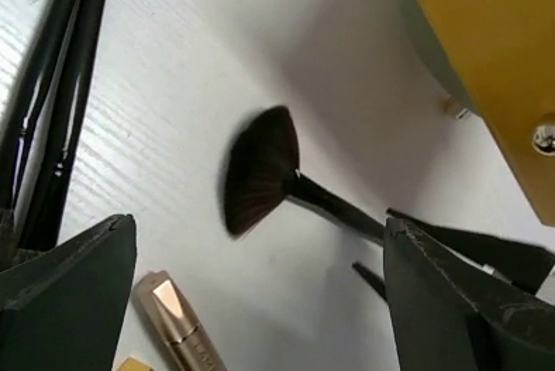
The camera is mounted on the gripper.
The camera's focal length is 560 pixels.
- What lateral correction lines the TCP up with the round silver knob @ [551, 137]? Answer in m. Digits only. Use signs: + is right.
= +0.154
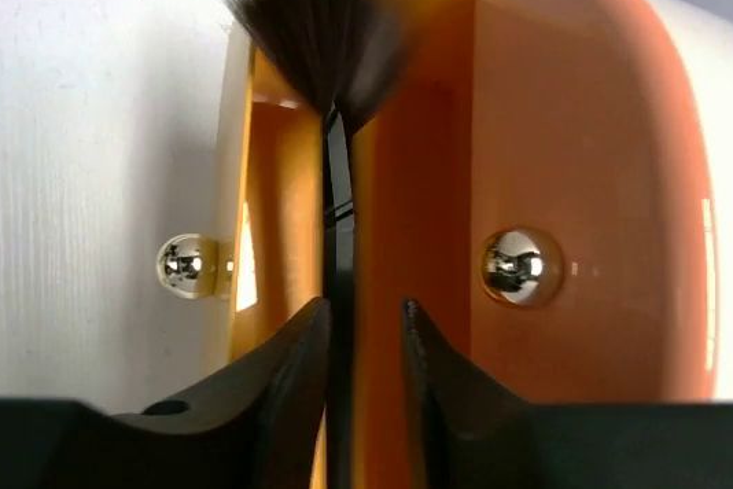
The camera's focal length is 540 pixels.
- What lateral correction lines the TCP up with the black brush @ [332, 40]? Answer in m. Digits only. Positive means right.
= -0.013
